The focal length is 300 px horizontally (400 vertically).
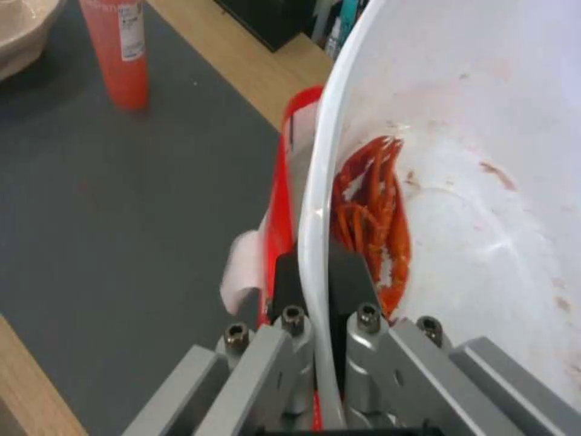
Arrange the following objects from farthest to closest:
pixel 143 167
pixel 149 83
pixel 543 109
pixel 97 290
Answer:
pixel 149 83
pixel 143 167
pixel 97 290
pixel 543 109

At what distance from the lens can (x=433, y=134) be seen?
0.188 meters

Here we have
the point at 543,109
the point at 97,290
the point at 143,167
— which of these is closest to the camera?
the point at 543,109

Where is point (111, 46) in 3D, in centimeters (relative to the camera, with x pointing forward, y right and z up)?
(38.5, -24.0, 17.3)

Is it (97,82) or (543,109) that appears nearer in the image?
(543,109)

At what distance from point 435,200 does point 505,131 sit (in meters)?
0.052

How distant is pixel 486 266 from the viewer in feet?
0.616

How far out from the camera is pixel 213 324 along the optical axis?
0.360m

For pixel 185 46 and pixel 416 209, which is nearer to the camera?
pixel 416 209

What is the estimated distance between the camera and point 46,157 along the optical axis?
15.33 inches

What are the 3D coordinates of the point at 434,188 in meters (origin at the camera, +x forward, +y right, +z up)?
(0.191, 0.093, 0.016)

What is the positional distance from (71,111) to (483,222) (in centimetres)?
52.7

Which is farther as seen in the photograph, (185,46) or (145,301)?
(185,46)

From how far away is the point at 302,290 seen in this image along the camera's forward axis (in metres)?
0.102

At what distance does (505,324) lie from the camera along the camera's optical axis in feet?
0.599

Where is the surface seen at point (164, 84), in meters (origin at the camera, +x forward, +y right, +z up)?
(0.502, -0.219, 0.176)

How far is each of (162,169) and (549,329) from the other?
443 mm

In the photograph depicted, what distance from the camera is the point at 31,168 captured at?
1.241ft

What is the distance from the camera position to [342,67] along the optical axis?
4.41 inches

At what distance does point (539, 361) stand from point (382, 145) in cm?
13.8

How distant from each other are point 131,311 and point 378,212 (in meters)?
0.303

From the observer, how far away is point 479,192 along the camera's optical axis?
7.57 inches

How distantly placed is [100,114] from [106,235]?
0.163 metres
